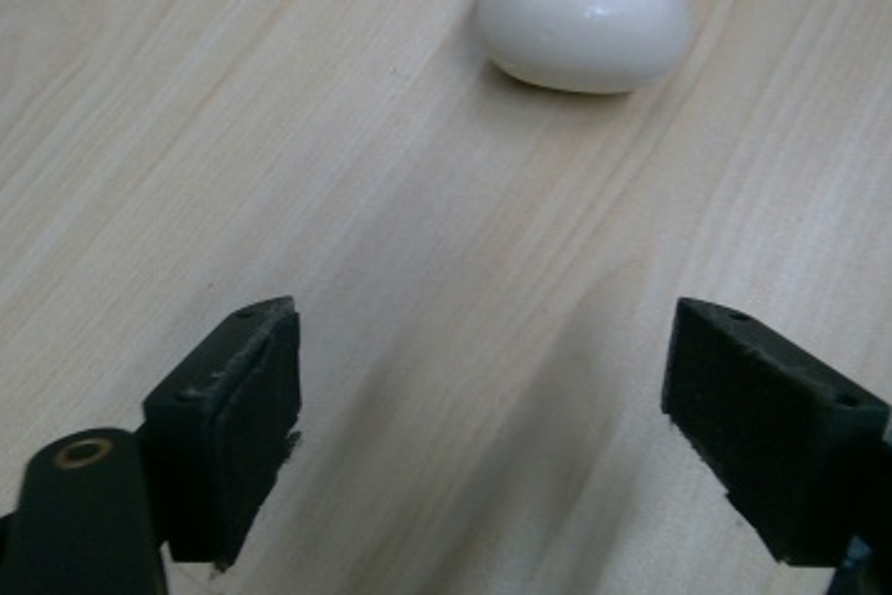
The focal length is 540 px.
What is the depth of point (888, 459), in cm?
6.4
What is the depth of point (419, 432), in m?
0.128
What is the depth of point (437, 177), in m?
0.144
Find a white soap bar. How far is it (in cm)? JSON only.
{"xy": [585, 40], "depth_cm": 12.4}
